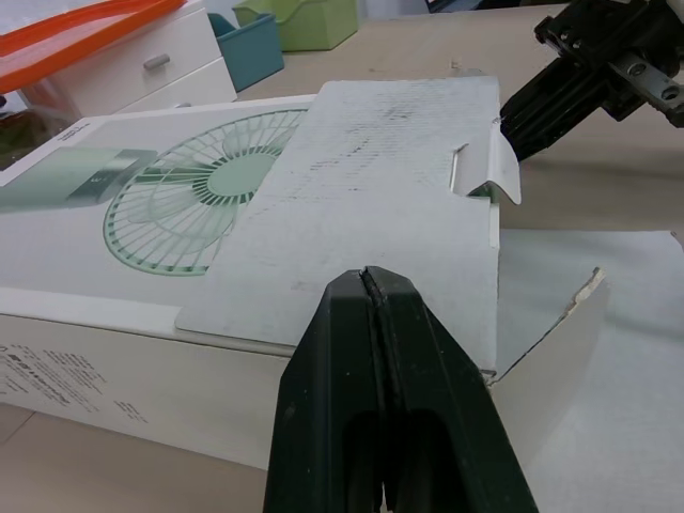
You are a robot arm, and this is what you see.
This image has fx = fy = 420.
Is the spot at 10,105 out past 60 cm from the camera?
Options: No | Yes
No
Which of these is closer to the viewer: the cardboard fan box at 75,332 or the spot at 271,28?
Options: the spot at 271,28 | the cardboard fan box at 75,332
the cardboard fan box at 75,332
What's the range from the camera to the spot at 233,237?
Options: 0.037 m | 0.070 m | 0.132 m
0.132 m
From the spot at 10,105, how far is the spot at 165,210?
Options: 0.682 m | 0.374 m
0.374 m
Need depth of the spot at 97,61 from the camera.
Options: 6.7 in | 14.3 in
14.3 in
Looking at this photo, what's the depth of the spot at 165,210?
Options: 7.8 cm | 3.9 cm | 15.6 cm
15.6 cm
